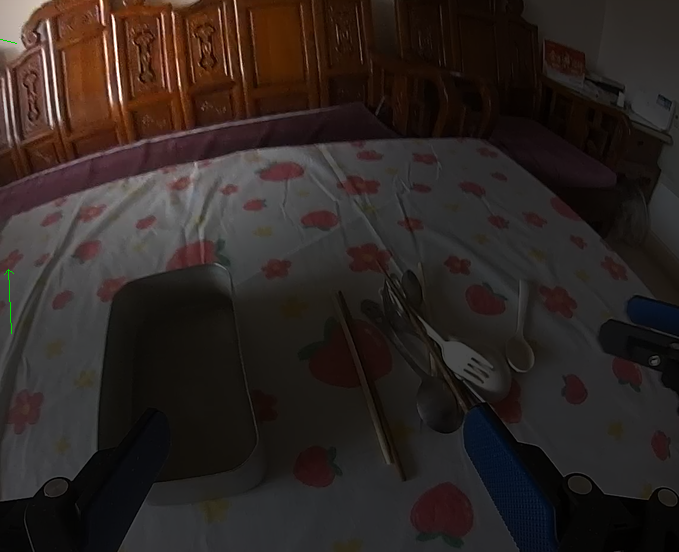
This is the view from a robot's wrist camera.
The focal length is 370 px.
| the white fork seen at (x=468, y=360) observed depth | 11 inches |
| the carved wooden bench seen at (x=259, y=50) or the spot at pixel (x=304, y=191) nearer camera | the spot at pixel (x=304, y=191) |
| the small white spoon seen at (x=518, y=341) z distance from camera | 13 inches |
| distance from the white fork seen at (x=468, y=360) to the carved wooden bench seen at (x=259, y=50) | 48 inches |
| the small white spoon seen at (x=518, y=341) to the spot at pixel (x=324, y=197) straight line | 13 inches |
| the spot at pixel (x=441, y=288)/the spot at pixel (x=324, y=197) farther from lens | the spot at pixel (x=324, y=197) |
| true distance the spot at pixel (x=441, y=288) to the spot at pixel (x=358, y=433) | 8 inches |
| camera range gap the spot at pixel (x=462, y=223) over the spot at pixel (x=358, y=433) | 9 inches |
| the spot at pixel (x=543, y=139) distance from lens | 44 inches |
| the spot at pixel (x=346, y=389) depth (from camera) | 12 inches |
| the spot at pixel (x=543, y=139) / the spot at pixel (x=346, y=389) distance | 50 inches |
